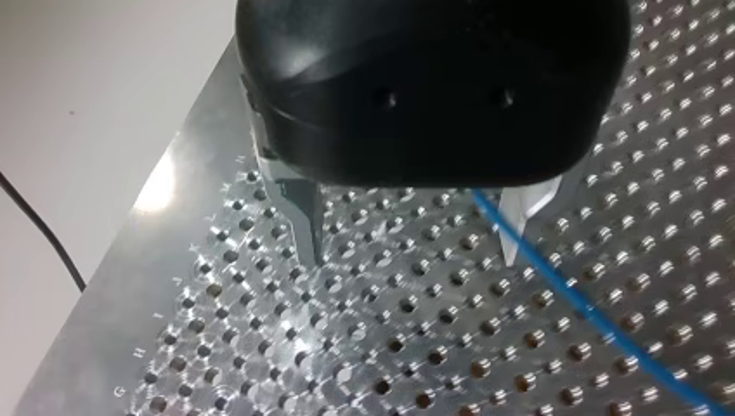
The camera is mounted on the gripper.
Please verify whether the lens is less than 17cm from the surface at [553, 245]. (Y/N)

N

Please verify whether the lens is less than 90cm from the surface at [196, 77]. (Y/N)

N

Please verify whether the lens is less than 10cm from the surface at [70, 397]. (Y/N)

N

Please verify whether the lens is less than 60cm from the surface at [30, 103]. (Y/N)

N

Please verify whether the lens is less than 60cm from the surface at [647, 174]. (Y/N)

Y

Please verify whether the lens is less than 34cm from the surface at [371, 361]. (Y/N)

Y

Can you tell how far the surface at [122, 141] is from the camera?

127.2cm

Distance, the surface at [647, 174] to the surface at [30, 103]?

152.9cm

